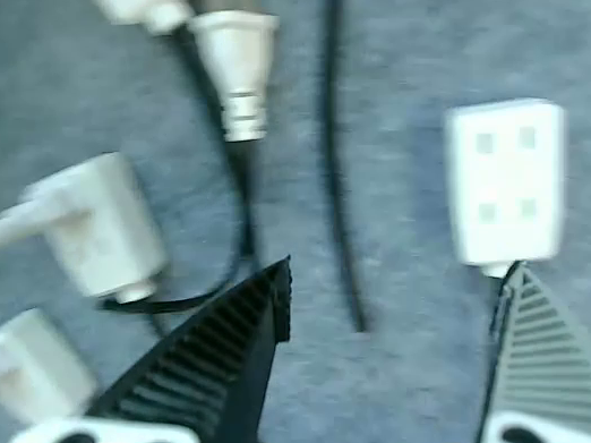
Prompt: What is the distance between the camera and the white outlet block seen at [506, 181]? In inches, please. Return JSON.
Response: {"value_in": 5.9}

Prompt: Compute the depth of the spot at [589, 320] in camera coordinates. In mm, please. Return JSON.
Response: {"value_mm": 178}

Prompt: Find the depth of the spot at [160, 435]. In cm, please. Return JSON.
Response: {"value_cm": 7.7}

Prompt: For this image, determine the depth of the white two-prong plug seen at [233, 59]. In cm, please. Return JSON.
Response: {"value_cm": 16.9}

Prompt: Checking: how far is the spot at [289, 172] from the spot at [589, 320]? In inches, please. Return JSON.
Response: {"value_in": 4.7}

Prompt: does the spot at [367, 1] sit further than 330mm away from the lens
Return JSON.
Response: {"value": false}

